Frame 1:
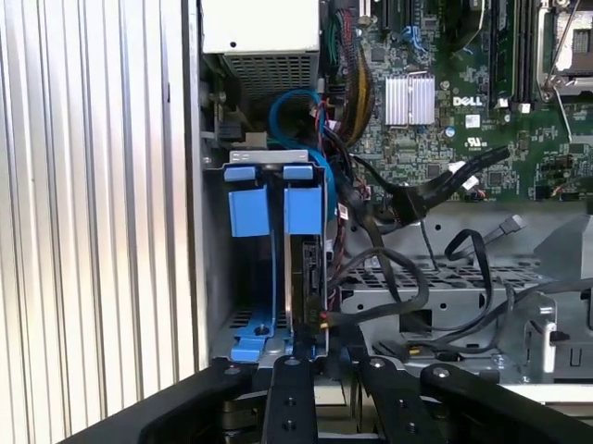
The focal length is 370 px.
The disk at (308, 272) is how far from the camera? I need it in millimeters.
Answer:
215 millimeters.
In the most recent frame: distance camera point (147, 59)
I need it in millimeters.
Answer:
357 millimeters.
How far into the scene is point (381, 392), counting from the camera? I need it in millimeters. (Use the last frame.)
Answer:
95 millimeters.
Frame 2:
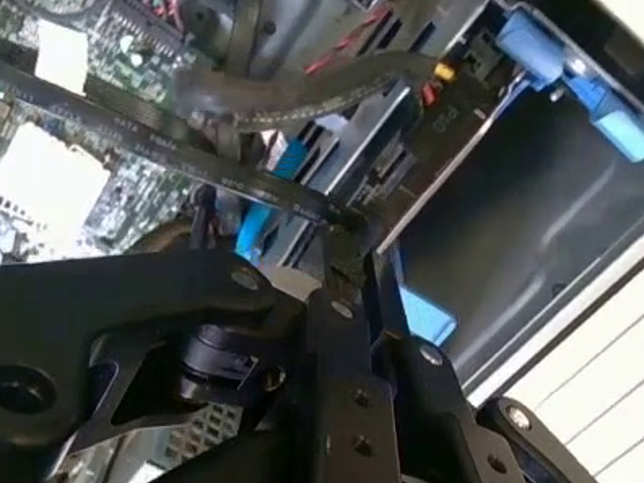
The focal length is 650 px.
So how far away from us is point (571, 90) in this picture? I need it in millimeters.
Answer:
185 millimeters.
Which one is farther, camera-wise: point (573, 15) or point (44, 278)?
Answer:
Point (573, 15).
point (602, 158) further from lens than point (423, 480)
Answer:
Yes.
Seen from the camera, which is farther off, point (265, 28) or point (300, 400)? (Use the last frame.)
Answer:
Point (265, 28).
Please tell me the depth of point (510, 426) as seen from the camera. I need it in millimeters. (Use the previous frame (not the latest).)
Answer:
83 millimeters.
